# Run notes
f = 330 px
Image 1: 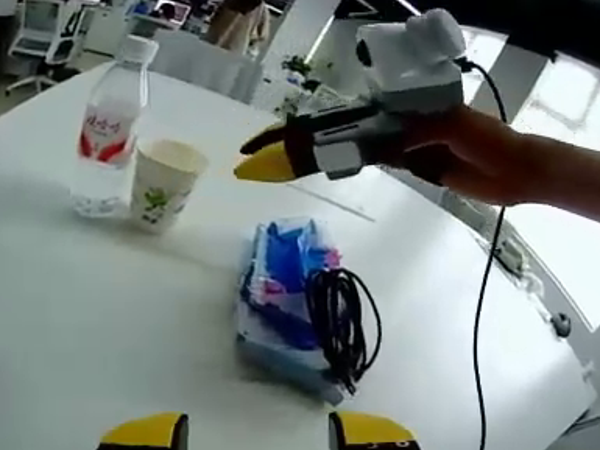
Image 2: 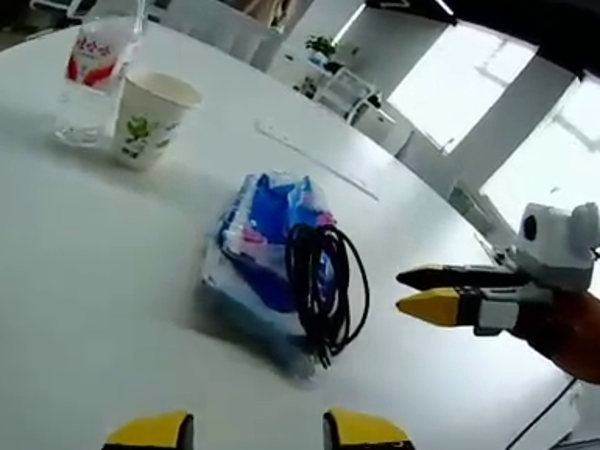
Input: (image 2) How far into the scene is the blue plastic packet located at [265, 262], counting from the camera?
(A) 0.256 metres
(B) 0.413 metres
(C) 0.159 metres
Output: (A) 0.256 metres
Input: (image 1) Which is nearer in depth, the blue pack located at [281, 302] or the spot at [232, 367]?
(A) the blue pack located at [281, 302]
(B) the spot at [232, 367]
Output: (B) the spot at [232, 367]
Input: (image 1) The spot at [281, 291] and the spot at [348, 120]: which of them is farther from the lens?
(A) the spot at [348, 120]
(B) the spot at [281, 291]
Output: (B) the spot at [281, 291]
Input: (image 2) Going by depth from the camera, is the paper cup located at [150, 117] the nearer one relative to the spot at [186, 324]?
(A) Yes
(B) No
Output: (B) No
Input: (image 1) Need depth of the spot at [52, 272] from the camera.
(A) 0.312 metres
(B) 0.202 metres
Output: (B) 0.202 metres
